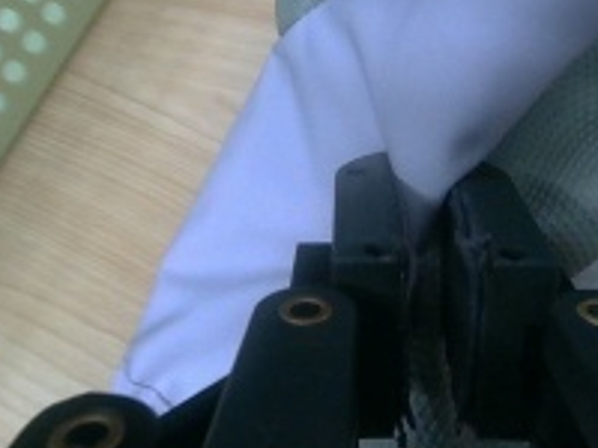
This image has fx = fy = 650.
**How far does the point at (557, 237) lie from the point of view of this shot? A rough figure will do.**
~4 in

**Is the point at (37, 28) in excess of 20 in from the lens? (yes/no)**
no

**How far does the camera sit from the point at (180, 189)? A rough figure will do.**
~10 in

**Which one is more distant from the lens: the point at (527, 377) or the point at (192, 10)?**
the point at (192, 10)

